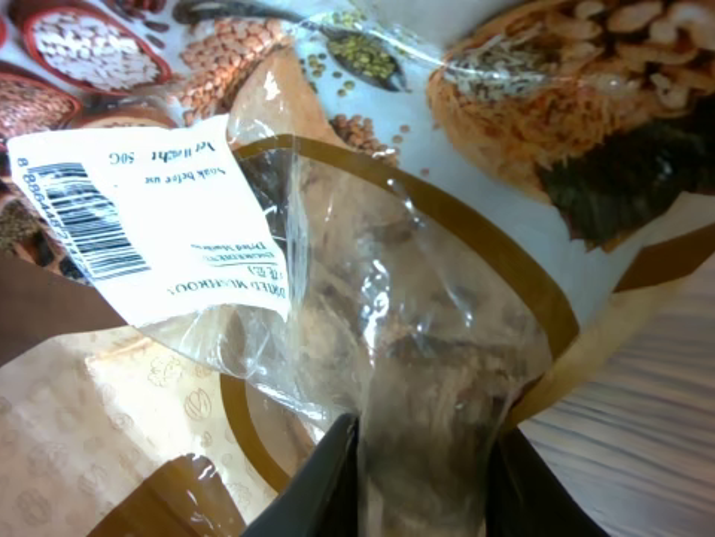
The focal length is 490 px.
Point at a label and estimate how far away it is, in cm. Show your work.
Location: (137, 209)
Opposite edges: (141, 128), (157, 321)
Size in the image = √((157 - 141)² + (321 - 128)²) = 194 px
Physical size ≈ 9.5 cm
Distance from the camera = focal length × physical size / size in the image = 490 × 9.5 / 194 = 24.0 cm
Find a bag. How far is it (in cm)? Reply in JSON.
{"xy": [578, 134], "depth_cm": 18.3}
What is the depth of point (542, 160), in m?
0.189
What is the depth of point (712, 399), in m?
0.180
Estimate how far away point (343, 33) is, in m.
0.215
